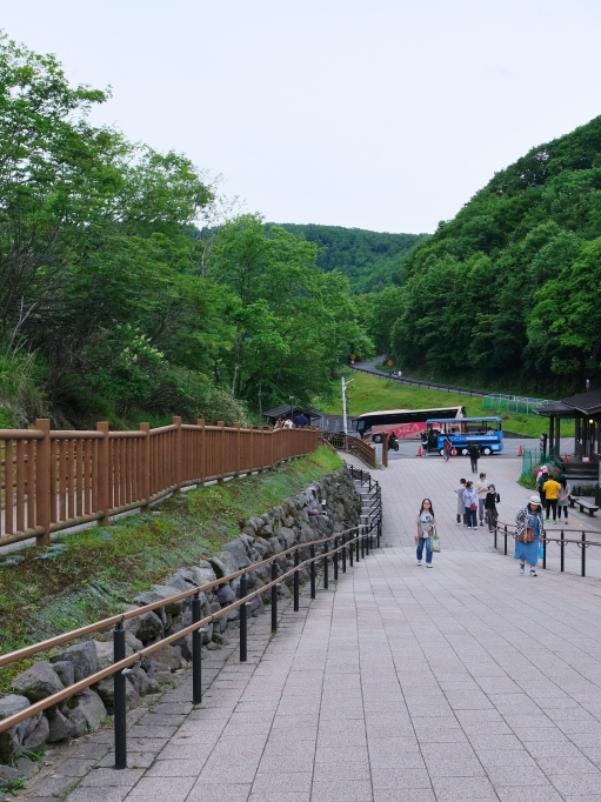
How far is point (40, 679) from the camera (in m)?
5.207
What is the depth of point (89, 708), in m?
5.693
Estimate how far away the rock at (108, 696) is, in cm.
625.4
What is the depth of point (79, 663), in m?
5.809
